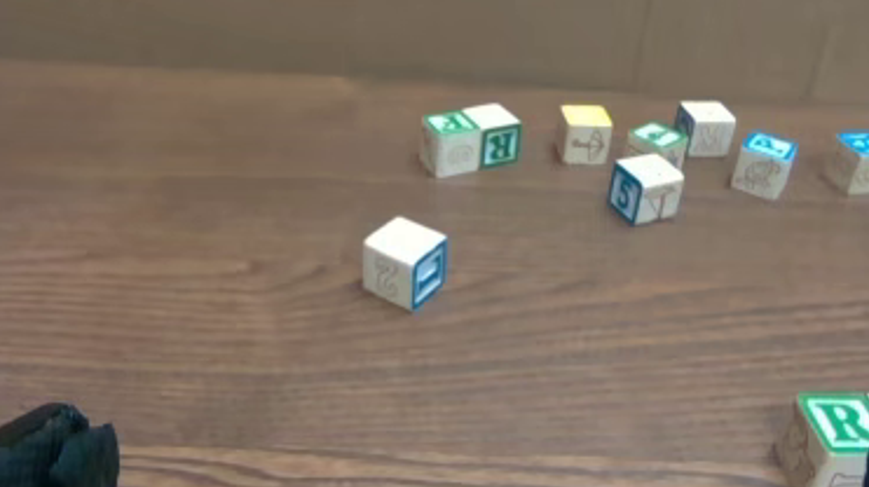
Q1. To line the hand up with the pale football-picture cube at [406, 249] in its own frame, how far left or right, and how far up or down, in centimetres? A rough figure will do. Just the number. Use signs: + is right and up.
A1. -3, -12

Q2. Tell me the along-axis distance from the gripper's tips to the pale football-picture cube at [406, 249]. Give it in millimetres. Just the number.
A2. 244

